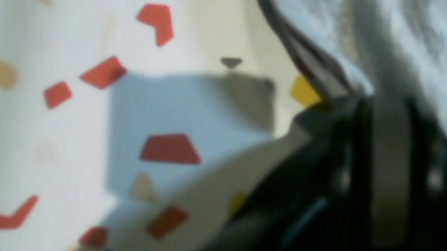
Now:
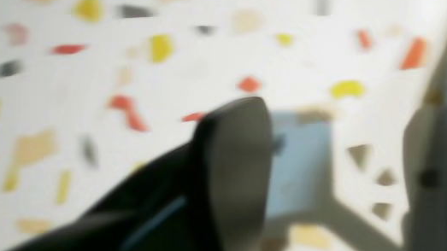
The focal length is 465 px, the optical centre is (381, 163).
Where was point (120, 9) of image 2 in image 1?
out of view
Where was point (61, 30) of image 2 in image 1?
out of view
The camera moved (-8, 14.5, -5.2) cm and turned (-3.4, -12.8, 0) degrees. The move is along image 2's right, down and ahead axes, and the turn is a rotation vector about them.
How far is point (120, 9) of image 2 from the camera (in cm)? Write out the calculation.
Match in image 1: out of view, so can't triangulate
Depth by eye ~ 18.6 cm
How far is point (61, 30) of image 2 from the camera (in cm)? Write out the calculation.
Match in image 1: out of view, so can't triangulate
Depth by eye ~ 18.8 cm
